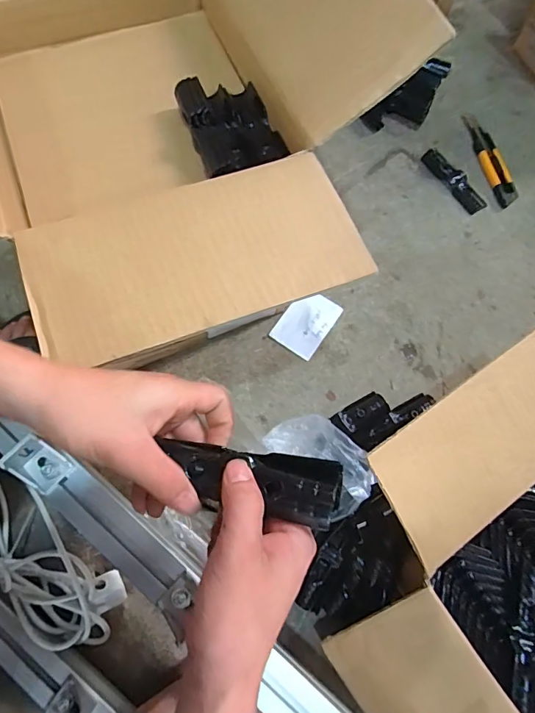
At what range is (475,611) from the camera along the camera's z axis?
45.3cm

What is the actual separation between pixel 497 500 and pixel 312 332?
1.020 ft

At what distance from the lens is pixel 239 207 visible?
36.6 cm

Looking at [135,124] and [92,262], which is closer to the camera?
[92,262]

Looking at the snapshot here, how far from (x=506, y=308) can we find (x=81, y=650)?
71.7 cm

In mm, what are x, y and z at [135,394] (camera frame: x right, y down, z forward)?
(-82, 23, 273)

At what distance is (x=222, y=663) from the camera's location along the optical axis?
0.238m

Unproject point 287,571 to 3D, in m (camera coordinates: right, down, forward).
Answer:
(0.012, 0.125, 0.257)

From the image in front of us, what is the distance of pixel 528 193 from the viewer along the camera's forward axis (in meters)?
0.715

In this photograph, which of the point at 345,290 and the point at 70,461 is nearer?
the point at 70,461

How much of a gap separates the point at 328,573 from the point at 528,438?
0.259 meters

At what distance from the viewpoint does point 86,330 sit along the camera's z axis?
32.5 centimetres

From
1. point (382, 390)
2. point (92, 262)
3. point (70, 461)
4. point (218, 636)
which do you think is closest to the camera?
point (218, 636)

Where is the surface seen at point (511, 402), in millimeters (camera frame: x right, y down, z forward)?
(231, 44, 417)

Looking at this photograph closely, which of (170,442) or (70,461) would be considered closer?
(170,442)

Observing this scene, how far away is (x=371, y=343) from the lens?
0.624 metres

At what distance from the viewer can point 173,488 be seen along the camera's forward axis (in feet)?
0.897

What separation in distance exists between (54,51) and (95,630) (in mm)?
667

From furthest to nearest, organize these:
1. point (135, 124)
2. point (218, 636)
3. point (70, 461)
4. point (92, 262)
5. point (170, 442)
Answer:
point (135, 124), point (70, 461), point (92, 262), point (170, 442), point (218, 636)

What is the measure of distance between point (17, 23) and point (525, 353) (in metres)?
0.644

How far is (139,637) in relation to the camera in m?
0.499

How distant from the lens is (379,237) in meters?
0.656

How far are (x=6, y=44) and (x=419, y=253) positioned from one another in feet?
1.941
